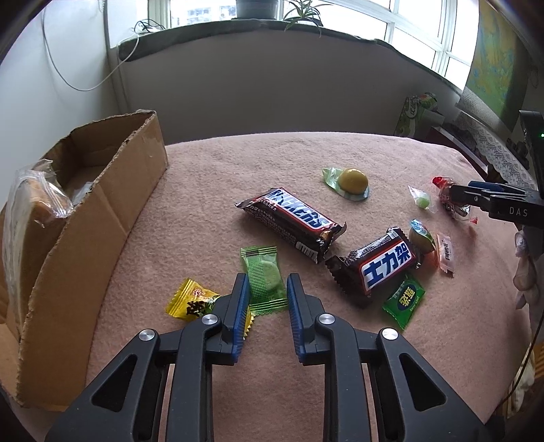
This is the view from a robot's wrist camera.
Between the spot at (250, 198) and the pink cloth seen at (238, 163), the object deeper in the scene is the pink cloth seen at (238, 163).
Between the spot at (285, 69) and the green wafer packet seen at (263, 278), the object deeper in the scene is the spot at (285, 69).
Between the spot at (324, 353) and the spot at (397, 239), the object deeper in the scene is the spot at (397, 239).
Between the spot at (405, 287) and the spot at (264, 168), the object deeper in the scene is the spot at (264, 168).
In camera coordinates, the spot at (274, 242) has a depth of 15 centimetres.
